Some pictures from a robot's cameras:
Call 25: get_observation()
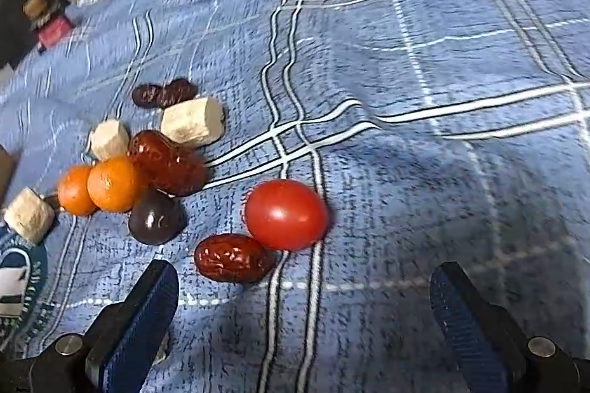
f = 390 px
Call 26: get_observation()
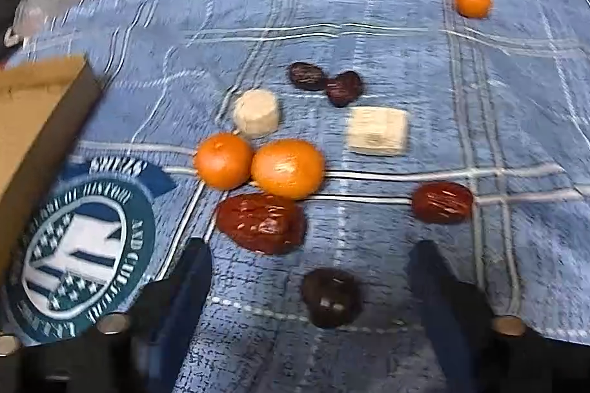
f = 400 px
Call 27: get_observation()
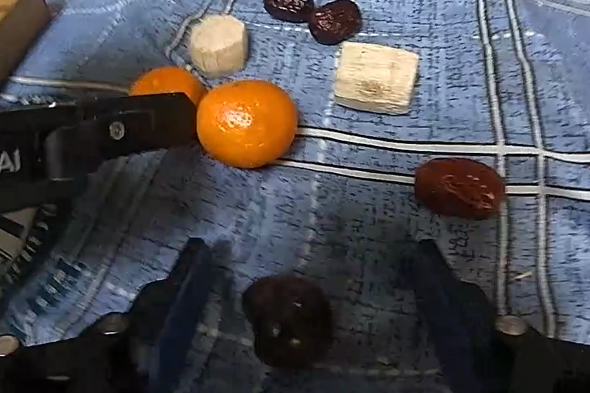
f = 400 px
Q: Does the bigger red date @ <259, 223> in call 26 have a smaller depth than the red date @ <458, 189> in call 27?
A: No
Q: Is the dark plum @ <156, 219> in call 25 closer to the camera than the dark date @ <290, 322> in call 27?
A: No
